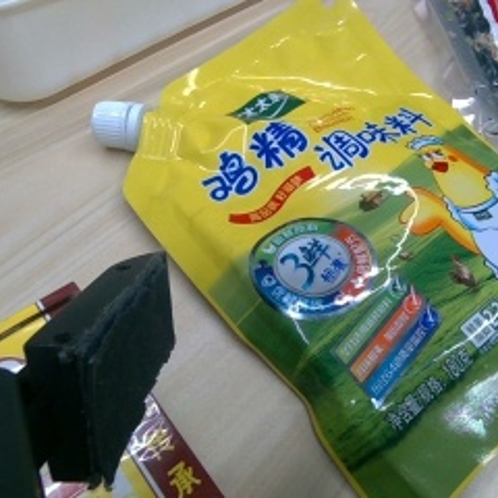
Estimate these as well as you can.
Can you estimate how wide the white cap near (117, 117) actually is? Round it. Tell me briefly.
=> Maybe 2 cm.
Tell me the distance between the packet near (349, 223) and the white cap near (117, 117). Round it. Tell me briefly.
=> Estimated: 11 cm.
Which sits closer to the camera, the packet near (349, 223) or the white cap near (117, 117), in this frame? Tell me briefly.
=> The packet, by the look of it.
